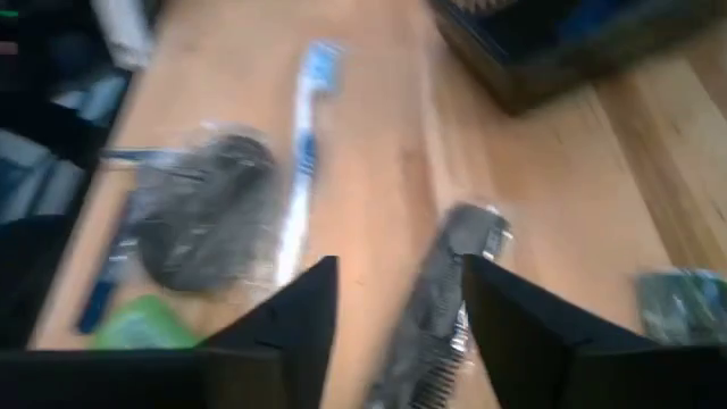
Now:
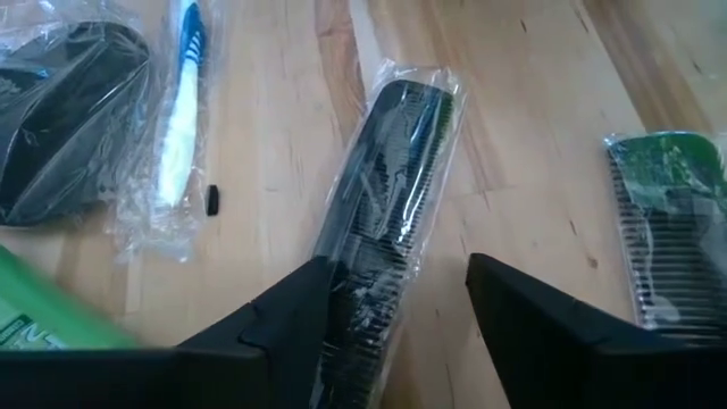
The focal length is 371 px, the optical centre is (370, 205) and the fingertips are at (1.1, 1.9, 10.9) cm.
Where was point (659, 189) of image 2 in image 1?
[680, 321]
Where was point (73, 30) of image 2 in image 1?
[223, 146]
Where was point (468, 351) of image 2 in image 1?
out of view
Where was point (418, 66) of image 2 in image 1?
[481, 194]
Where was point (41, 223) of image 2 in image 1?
[192, 290]
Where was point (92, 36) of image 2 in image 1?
[238, 154]
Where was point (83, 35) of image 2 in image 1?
[231, 152]
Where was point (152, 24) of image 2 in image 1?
[280, 144]
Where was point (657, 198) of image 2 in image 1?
[678, 329]
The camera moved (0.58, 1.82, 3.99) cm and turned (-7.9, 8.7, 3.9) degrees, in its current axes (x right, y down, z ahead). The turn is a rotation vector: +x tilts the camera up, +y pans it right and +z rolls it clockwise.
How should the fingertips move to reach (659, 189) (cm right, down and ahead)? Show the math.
Same point in image 1: (680, 321)
Lens distortion: small
Without the rotation = (680, 321) rotated by (7.9, -8.7, -3.9) degrees = (592, 241)
Disparity in x = 592 - 659 = -67 px
Pixels from centre = 592 - 370 = 222 px
Depth = (focal length * move right - pixels from centre * move ahead) / disparity = (371 * 0.58 - 222 * 3.99) / (-67) = (215.18 - 885.78) / (-67) = -670.6 / (-67) = 10.0 cm
Right of the camera = (x - centre x) * depth / focal length = (659 - 370) * 10.0 / 371 = 7.8 cm
Down from the camera = (y - centre y) * depth / focal length = (189 - 205) * 10.0 / 371 = -0.4 cm
Offset = (right, down, depth) - fingertips = (7.8, -0.4, 10.0) - (1.1, 1.9, 10.9) = (6.7, -2.3, -0.9) cm
Between the fingers? no
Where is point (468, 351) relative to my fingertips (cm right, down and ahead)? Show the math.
Same point in image 1: out of view, so can't triangulate
Depth ~ 9.9 cm
Right of the camera = (x - centre x) * depth / focal length = (468 - 370) * 9.9 / 371 = 2.6 cm
Down from the camera = (y - centre y) * depth / focal length = (351 - 205) * 9.9 / 371 = 3.9 cm
Offset = (right, down, depth) - fingertips = (2.6, 3.9, 9.9) - (1.1, 1.9, 10.9) = (1.5, 2.0, -1.0) cm
Between the fingers? maybe
